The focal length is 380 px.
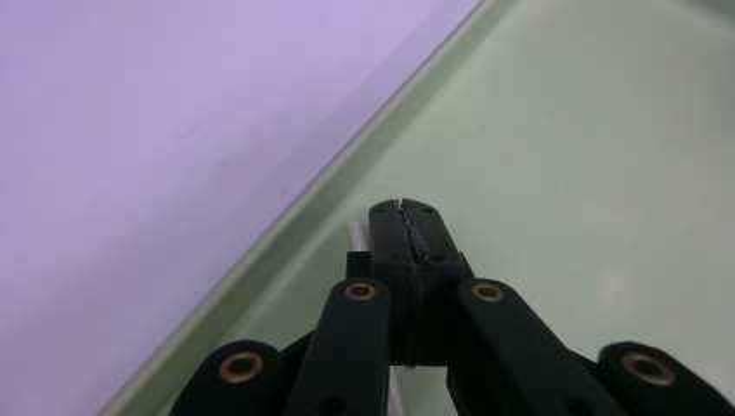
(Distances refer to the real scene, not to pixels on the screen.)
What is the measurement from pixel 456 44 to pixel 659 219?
9.3cm

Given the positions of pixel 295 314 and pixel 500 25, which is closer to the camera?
pixel 295 314

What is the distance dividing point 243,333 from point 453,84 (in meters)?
0.11

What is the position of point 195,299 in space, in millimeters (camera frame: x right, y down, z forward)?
(-53, 28, 114)

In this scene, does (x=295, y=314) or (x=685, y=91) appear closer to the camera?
(x=295, y=314)

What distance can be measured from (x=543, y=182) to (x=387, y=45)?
8.3 centimetres

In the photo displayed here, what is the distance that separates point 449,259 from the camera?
7.5cm

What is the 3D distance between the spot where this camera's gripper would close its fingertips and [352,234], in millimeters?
15

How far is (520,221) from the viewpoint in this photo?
124 millimetres

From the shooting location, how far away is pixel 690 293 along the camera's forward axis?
0.12 m

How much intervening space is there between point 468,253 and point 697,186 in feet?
0.29

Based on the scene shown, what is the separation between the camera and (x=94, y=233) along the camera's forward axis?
0.12 meters

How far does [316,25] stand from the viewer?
0.16 metres

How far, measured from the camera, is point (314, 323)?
109 millimetres

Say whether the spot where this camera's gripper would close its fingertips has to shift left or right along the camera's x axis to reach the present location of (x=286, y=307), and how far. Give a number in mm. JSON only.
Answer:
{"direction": "left", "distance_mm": 33}

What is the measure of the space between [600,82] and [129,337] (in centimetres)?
18.8

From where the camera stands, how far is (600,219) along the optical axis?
12.5cm

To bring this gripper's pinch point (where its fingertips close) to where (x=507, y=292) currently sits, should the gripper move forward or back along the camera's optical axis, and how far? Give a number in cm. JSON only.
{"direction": "back", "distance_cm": 4.4}

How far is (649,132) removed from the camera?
0.457ft

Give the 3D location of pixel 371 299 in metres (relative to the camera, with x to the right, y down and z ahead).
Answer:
(0.001, 0.016, 0.068)

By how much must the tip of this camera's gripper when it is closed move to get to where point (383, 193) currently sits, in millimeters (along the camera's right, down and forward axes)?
(-4, -12, 12)

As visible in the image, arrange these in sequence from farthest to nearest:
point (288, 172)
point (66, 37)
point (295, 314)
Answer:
point (66, 37)
point (288, 172)
point (295, 314)

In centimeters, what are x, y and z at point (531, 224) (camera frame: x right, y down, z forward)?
(5.4, 0.5, 12.3)

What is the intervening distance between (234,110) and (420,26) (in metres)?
0.09

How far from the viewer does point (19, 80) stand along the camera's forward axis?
5.65 inches

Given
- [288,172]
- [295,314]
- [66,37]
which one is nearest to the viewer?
[295,314]
